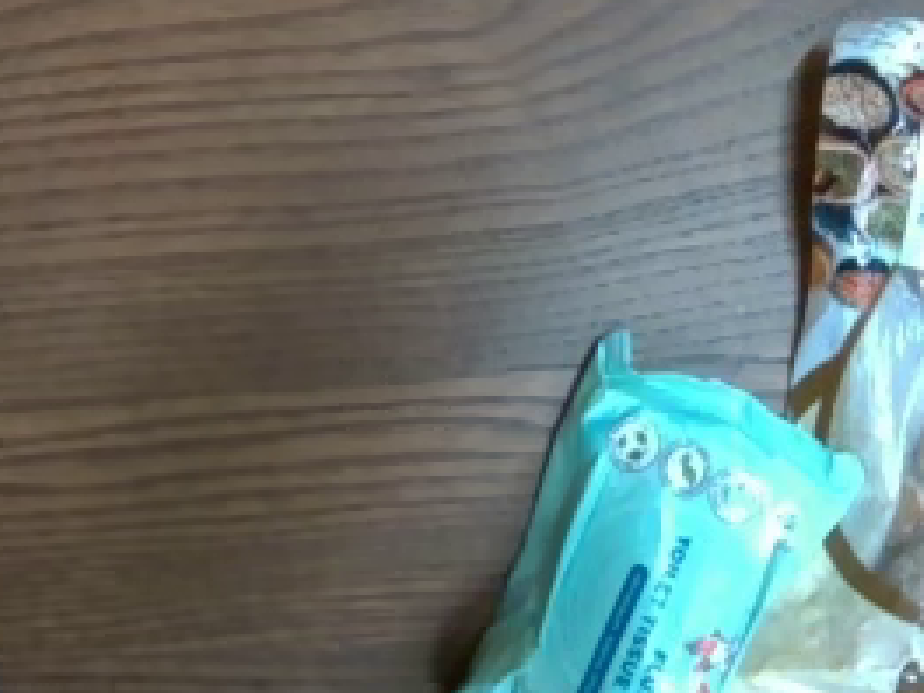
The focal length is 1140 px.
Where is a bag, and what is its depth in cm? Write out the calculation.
Location: (691, 502)
Endpoints: (520, 554), (736, 653)
Apparent size = sqrt((736 - 520)^2 + (653 - 554)^2) = 238 px
True size: about 6.1 cm
Distance = focal length * true size / apparent size = 1140 * 6.1 / 238 = 29.2 cm
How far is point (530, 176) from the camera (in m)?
0.322
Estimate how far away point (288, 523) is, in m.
0.315
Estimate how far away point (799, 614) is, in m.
0.299
